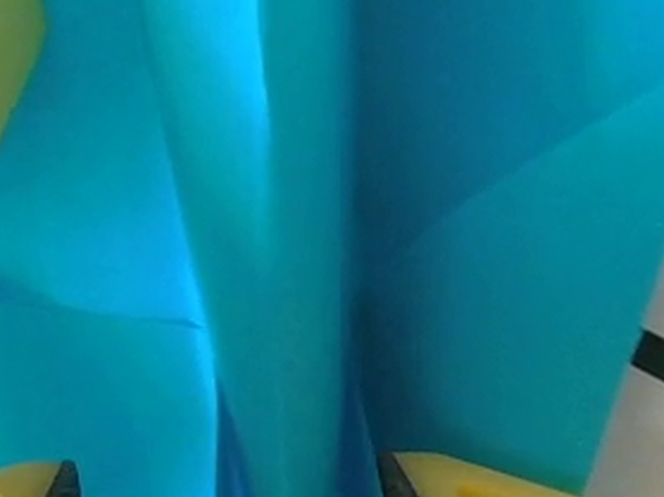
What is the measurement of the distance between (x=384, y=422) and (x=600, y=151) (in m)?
0.036

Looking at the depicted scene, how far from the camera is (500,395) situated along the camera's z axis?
101 mm

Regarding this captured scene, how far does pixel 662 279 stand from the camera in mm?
98

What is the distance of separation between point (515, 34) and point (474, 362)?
0.111ft

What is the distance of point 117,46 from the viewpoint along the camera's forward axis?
0.342ft

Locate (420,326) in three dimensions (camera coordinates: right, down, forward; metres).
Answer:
(0.009, 0.008, 0.102)

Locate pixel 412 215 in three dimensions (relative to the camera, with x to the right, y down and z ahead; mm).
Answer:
(8, -4, 101)

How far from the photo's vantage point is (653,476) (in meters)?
0.100

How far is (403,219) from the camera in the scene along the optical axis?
10.1 cm

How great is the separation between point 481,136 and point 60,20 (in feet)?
0.160

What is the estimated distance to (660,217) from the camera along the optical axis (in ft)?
0.308

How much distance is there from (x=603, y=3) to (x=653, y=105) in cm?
1.1

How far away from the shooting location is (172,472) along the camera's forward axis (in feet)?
0.399

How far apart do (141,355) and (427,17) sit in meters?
0.056

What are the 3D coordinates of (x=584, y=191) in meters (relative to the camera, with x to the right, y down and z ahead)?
(0.024, -0.006, 0.095)

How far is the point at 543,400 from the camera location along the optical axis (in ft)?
0.330

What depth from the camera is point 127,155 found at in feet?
0.362

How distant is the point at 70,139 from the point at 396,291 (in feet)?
0.140
